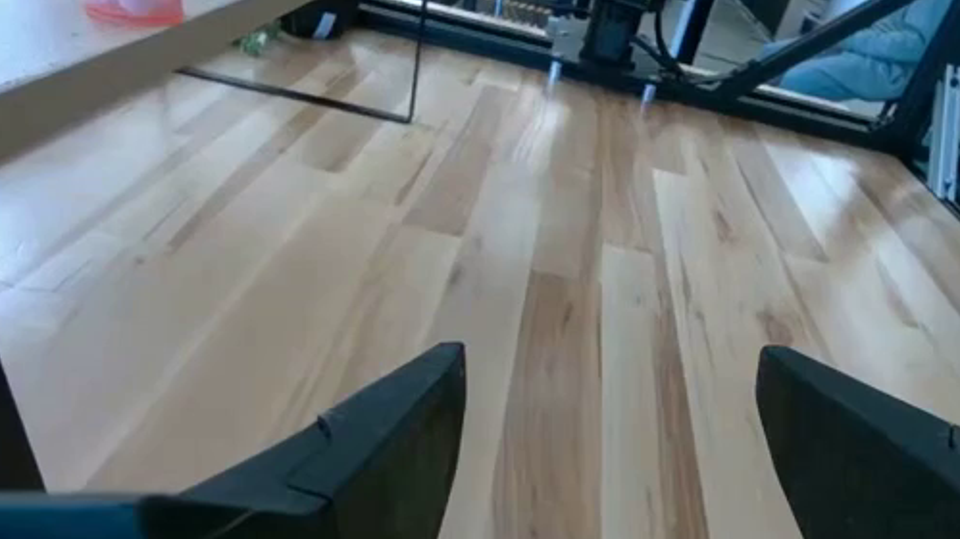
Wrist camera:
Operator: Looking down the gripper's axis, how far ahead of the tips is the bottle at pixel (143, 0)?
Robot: 0.072 metres
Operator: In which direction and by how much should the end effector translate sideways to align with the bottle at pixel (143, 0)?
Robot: 0.118 metres to the left
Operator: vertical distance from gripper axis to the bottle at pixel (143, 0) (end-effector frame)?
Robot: 0.065 metres up
